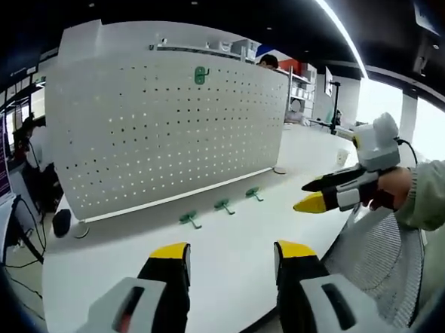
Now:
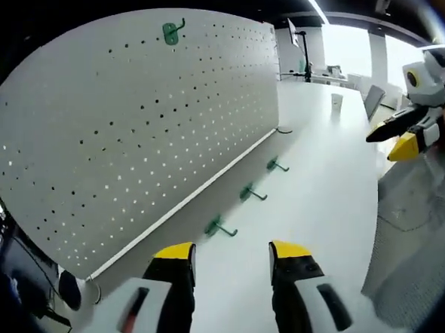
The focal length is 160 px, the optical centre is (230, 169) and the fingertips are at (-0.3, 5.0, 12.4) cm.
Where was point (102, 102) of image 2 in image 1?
[134, 112]
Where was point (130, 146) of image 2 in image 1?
[142, 146]
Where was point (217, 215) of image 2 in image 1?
[192, 211]
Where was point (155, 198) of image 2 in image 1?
[147, 188]
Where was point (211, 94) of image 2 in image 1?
[220, 126]
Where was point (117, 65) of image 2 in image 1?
[150, 90]
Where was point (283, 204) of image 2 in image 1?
[246, 222]
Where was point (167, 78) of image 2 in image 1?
[188, 107]
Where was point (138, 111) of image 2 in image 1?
[155, 125]
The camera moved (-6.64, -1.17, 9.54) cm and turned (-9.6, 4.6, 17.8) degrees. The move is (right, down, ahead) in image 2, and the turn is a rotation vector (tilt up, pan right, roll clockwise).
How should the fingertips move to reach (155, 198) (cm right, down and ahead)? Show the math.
Match in image 1: (147, 188)
Lens distortion: too large to triangulate
Depth ≈ 25.6 cm
Right of the camera ≈ -13.1 cm
Down from the camera ≈ 5.2 cm
From the fingertips = (right, down, depth) - fingertips = (-13.1, 5.2, 25.6) - (-0.3, 5.0, 12.4) = (-12.8, 0.2, 13.2) cm
Between the fingers? no
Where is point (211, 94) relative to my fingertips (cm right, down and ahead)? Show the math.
Match in image 1: (220, 126)
Lens distortion: small
Without the rotation = (220, 126) rotated by (9.6, -4.6, -17.8) degrees = (188, 103)
Disparity in x = 188 - 211 = -23 px
Pixels from centre = 188 - 230 = -42 px
Depth = (focal length · move right - pixels from centre · move ahead) / disparity = (160 · (-6.64) - (-42) · 9.54) / (-23) = (-1062.4 - (-400.68)) / (-23) = -661.72 / (-23) = 28.8 cm
Right of the camera ≈ -3.7 cm
Down from the camera ≈ -14.7 cm
From the fingertips = (right, down, depth) - fingertips = (-3.7, -14.7, 28.8) - (-0.3, 5.0, 12.4) = (-3.4, -19.7, 16.4) cm
Between the fingers? no
